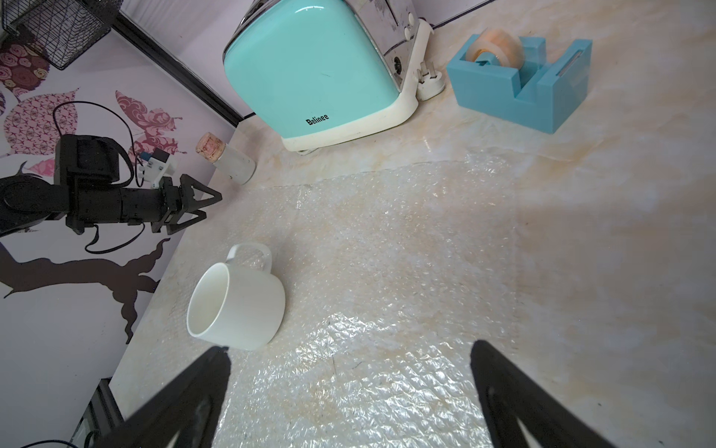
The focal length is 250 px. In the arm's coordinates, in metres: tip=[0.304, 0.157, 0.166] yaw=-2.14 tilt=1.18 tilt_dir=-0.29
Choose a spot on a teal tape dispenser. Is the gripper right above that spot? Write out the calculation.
Teal tape dispenser: pixel (528, 90)
Where the gripper would land: (462, 388)
Offset right in the picture ~ 0.124 m
Offset up in the picture ~ 0.207 m
Picture right, in the arm's axes = (cos(yaw), sin(yaw)) = (cos(-2.14), sin(-2.14)) = (-0.539, -0.842)
Picture up, in the arm's axes = (-sin(yaw), cos(yaw)) = (0.842, -0.539)
Move = offset right * picture right + offset up * picture up = 0.124 * (-0.539, -0.842) + 0.207 * (0.842, -0.539) = (0.107, -0.216) m
Goal = tip + move = (0.304, 0.157) + (0.107, -0.216) = (0.411, -0.059) m
Distance to move = sqrt(0.107**2 + (-0.216)**2) = 0.241 m
Lined up (within 0.02 m)? 0.241 >= 0.02, so no
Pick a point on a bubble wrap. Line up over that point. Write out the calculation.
Bubble wrap: pixel (391, 245)
Where the gripper would land: (462, 388)
Offset right in the picture ~ -0.045 m
Offset up in the picture ~ 0.134 m
Picture right, in the arm's axes = (cos(yaw), sin(yaw)) = (cos(-2.14), sin(-2.14)) = (-0.539, -0.842)
Picture up, in the arm's axes = (-sin(yaw), cos(yaw)) = (0.842, -0.539)
Move = offset right * picture right + offset up * picture up = -0.045 * (-0.539, -0.842) + 0.134 * (0.842, -0.539) = (0.137, -0.034) m
Goal = tip + move = (0.304, 0.157) + (0.137, -0.034) = (0.441, 0.123) m
Distance to move = sqrt(0.137**2 + (-0.034)**2) = 0.141 m
Lined up before moving (within 0.02 m)? 0.141 >= 0.02, so no
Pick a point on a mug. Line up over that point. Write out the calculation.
Mug: pixel (237, 304)
Where the gripper would land: (462, 388)
Offset right in the picture ~ -0.207 m
Offset up in the picture ~ 0.077 m
Picture right, in the arm's axes = (cos(yaw), sin(yaw)) = (cos(-2.14), sin(-2.14)) = (-0.539, -0.842)
Picture up, in the arm's axes = (-sin(yaw), cos(yaw)) = (0.842, -0.539)
Move = offset right * picture right + offset up * picture up = -0.207 * (-0.539, -0.842) + 0.077 * (0.842, -0.539) = (0.176, 0.133) m
Goal = tip + move = (0.304, 0.157) + (0.176, 0.133) = (0.480, 0.290) m
Distance to move = sqrt(0.176**2 + 0.133**2) = 0.221 m
Lined up before moving (within 0.02 m)? 0.221 >= 0.02, so no
